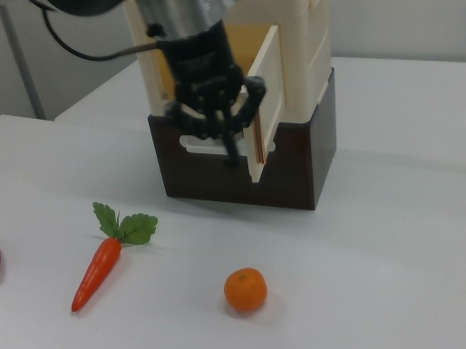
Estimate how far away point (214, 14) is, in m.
0.566
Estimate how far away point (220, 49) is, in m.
0.591
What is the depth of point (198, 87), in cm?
63.0
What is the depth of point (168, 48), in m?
0.585
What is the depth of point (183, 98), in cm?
63.6
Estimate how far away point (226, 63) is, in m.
0.602
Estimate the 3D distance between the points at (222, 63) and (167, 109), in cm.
9.6
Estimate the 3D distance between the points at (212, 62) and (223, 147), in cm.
12.7
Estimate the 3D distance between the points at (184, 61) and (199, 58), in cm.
1.7
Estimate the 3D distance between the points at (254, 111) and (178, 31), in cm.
14.1
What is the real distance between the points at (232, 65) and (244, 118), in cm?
6.8
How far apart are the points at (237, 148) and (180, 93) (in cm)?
10.3
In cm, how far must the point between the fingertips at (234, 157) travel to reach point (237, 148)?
1.9
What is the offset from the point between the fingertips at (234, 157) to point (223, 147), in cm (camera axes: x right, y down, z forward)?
-1.3, -1.2, -1.8
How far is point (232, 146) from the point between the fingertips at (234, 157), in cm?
2.6
